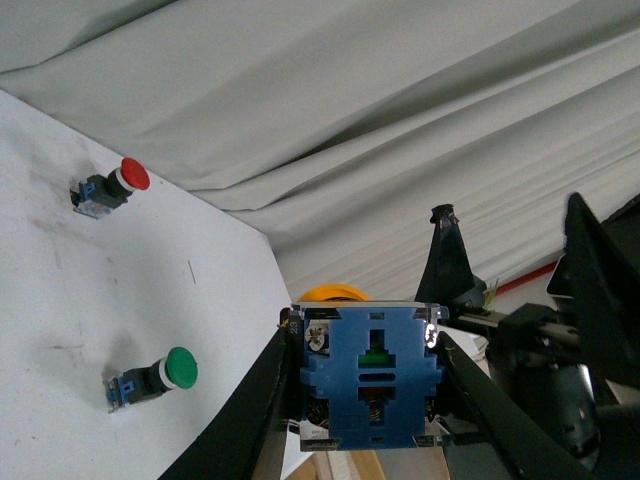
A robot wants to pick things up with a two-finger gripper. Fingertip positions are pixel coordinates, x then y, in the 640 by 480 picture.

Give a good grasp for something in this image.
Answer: [[146, 348], [169, 410]]

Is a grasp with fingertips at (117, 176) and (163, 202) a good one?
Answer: No

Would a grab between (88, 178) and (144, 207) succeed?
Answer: Yes

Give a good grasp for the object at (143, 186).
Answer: [[98, 161], [133, 208]]

